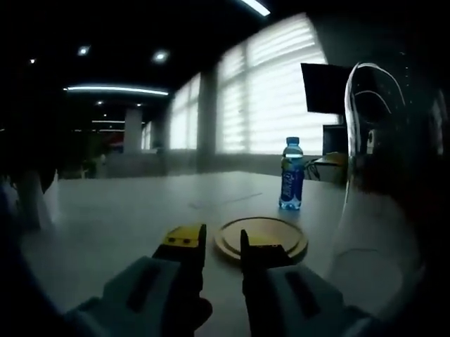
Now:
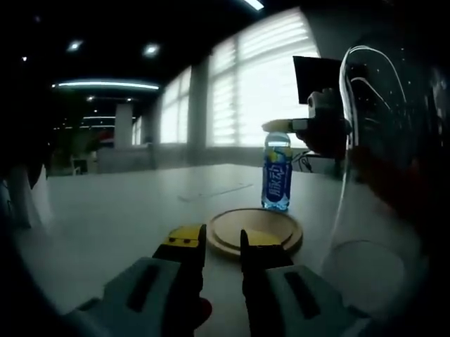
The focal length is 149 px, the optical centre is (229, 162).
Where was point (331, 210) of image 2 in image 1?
[337, 218]
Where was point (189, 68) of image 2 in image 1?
[198, 74]
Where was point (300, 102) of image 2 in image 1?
[308, 110]
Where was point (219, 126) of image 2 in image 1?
[229, 133]
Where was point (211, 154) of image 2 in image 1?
[221, 161]
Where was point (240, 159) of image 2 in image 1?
[250, 166]
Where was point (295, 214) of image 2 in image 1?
[303, 223]
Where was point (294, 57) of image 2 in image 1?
[302, 64]
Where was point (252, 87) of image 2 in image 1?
[261, 94]
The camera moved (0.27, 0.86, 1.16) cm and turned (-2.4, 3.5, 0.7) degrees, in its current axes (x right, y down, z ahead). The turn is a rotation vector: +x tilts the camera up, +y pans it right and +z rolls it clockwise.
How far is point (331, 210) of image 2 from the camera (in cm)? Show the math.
In image 1: (337, 218)
Lens distortion: too large to triangulate
Estimated depth ≈ 30.0 cm
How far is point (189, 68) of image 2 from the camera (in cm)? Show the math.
In image 1: (198, 74)
Lens distortion: too large to triangulate
Estimated depth ≈ 279.2 cm
